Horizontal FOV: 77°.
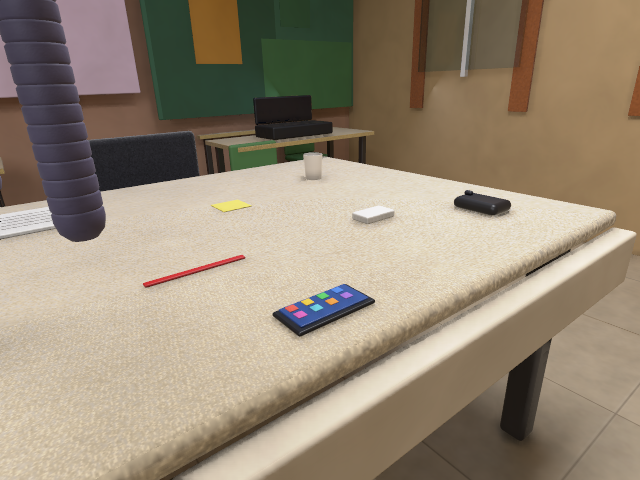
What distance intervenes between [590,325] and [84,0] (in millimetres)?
3493

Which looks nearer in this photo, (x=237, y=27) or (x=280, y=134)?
(x=280, y=134)

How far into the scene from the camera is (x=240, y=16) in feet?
10.770

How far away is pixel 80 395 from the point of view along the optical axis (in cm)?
47.3

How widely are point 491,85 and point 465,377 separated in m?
2.994

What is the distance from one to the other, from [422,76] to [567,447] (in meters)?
3.061

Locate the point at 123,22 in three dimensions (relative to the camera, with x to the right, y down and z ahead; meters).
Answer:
(-1.360, -1.505, 2.808)

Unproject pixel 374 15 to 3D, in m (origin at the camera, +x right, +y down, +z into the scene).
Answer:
(0.511, -2.104, 3.802)

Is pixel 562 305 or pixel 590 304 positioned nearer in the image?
pixel 562 305

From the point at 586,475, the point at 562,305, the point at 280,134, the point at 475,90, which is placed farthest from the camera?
the point at 475,90

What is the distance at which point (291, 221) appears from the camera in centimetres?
105.1

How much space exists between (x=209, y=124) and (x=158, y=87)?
0.538 metres

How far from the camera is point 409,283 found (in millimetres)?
711

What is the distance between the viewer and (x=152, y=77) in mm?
3016

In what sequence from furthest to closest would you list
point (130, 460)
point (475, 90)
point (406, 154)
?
point (406, 154) > point (475, 90) > point (130, 460)

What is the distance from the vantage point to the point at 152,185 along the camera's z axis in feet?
4.869

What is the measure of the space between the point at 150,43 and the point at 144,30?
0.088m

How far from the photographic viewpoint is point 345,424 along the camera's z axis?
19.24 inches

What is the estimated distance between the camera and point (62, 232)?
5.62 inches

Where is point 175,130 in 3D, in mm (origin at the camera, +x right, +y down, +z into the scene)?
(-1190, -901, 3340)

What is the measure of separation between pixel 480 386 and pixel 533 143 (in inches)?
107.95

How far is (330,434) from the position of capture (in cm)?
47.6
